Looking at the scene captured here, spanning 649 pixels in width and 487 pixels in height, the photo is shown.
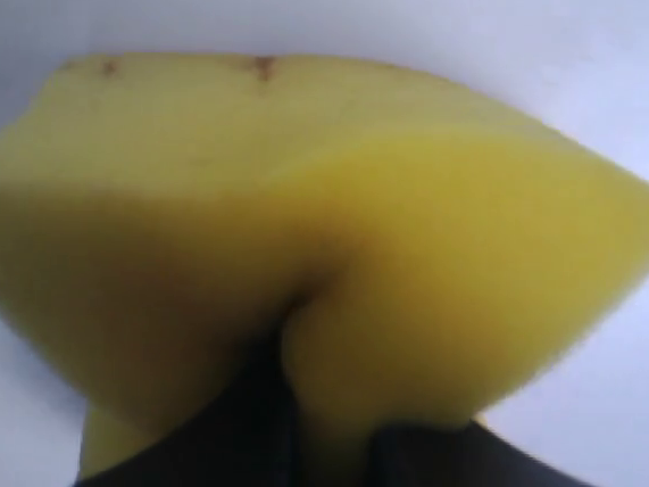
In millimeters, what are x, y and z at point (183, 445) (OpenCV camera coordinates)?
(-18, 25, 72)

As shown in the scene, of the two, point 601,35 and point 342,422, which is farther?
point 601,35

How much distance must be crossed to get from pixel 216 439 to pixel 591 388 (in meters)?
0.11

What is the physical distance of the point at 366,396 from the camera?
0.09m

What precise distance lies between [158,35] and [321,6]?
36 mm

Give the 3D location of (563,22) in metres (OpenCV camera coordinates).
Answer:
(0.048, -0.045, 0.114)

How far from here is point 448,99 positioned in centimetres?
11.6

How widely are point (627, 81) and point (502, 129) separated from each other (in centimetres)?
2.8

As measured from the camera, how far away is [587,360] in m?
0.14

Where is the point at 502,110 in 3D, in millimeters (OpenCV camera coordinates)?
(38, -28, 118)

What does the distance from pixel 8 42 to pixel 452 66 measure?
0.320 ft

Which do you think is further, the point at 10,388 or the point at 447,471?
the point at 10,388

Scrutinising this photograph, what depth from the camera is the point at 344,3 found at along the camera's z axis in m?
0.12

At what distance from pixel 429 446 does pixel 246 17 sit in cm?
9.1

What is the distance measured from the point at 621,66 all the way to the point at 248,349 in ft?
0.31

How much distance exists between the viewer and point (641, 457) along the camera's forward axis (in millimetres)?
151

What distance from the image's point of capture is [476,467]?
68 millimetres

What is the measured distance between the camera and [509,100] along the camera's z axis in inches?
4.72

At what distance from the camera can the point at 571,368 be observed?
0.470 ft

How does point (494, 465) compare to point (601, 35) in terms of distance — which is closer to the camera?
point (494, 465)

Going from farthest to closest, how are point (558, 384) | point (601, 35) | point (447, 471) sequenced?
point (558, 384), point (601, 35), point (447, 471)

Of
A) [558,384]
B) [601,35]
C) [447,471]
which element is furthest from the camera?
[558,384]

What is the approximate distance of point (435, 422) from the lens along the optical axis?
0.09 meters
